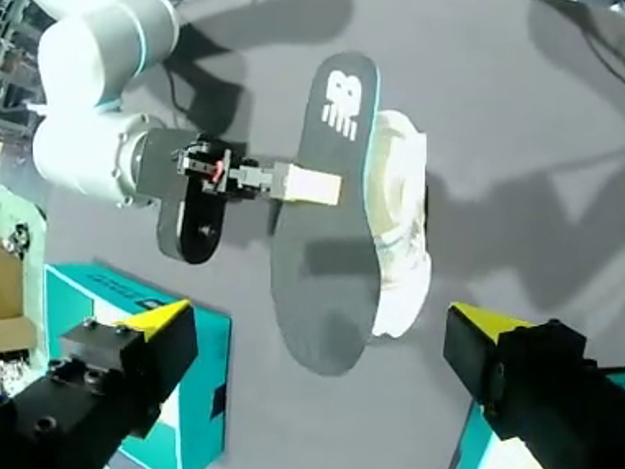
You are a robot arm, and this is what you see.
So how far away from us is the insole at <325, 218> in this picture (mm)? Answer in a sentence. In camera coordinates, the insole at <325, 218> has a depth of 267 millimetres.
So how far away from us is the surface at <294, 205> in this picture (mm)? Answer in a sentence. In camera coordinates, the surface at <294, 205> has a depth of 275 millimetres.
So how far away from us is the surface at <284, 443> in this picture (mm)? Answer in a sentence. In camera coordinates, the surface at <284, 443> has a depth of 527 millimetres.
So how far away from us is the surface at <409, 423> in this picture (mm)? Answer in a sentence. In camera coordinates, the surface at <409, 423> has a depth of 465 millimetres.
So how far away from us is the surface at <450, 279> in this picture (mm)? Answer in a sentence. In camera coordinates, the surface at <450, 279> has a depth of 453 millimetres.
